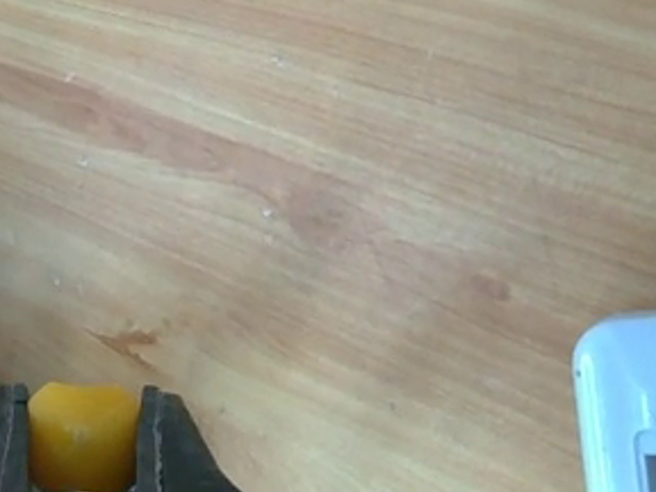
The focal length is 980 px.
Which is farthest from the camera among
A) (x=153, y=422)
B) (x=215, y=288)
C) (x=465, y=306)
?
(x=215, y=288)

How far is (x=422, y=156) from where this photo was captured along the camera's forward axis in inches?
10.02

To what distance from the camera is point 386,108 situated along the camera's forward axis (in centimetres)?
25.9

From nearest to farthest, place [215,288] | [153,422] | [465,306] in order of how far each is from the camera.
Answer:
[153,422]
[465,306]
[215,288]

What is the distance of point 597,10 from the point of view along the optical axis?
0.236m

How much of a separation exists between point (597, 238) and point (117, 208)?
13.7 centimetres

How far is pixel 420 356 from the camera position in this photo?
0.257 metres

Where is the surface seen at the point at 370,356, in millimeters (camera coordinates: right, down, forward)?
(10, 29, 264)

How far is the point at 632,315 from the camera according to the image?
0.734 ft

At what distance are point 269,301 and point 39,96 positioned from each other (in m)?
0.107

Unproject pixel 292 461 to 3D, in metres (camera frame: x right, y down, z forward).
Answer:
(-0.010, 0.060, 0.275)

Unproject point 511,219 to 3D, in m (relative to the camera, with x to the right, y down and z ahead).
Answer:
(0.041, -0.006, 0.246)

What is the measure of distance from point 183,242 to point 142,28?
0.065 m

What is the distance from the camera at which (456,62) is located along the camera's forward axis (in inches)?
9.86

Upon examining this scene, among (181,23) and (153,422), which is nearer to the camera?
(153,422)

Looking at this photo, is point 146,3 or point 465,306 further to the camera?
point 146,3

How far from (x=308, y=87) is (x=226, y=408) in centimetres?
9.3

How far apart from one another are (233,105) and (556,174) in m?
0.088

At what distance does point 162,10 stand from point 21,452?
20.3 centimetres

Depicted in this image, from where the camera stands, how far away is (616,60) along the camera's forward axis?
9.23 inches

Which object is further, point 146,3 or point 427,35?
point 146,3

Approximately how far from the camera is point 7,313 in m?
0.323

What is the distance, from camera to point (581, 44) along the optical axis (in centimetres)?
23.7
